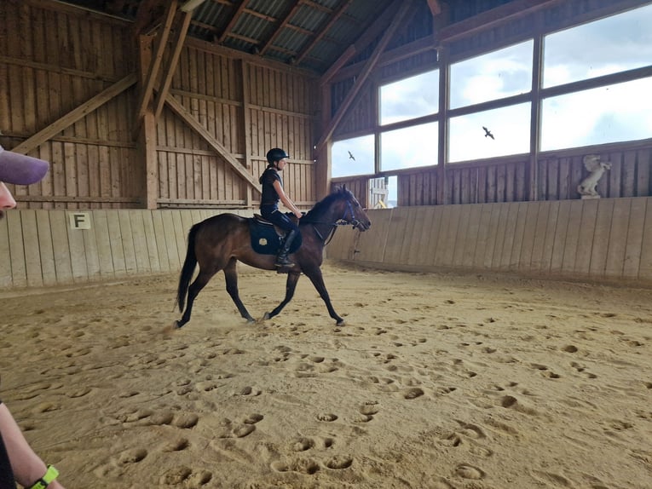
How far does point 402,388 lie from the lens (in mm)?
2999

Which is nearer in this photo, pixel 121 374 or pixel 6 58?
pixel 121 374

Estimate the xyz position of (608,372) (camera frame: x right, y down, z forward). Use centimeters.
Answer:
(239, 108, 327)

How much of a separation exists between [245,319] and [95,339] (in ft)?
5.74

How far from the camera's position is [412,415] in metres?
2.58

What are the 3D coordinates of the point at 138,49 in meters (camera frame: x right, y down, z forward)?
(-5.09, -5.29, 10.53)

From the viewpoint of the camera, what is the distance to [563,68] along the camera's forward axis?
9189 millimetres

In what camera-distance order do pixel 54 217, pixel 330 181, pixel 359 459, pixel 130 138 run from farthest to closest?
pixel 330 181 → pixel 130 138 → pixel 54 217 → pixel 359 459

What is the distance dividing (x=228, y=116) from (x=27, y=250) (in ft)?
24.1

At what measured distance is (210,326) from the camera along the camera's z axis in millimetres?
4970

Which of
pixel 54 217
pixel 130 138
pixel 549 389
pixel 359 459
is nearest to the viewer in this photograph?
pixel 359 459

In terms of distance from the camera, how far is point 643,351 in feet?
12.6

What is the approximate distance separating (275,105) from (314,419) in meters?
13.0

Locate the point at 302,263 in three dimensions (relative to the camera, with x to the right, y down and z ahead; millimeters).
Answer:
(-324, 260, 5258)

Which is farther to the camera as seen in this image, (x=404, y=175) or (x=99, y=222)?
(x=404, y=175)

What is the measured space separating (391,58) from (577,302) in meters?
9.75

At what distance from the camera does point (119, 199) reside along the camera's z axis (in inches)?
428

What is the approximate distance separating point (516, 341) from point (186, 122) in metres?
10.9

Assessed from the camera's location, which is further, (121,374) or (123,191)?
(123,191)

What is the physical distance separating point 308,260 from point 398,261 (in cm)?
529

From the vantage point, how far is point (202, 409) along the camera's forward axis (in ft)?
8.81

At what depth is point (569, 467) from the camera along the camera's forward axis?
201 centimetres

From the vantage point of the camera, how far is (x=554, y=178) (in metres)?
9.51
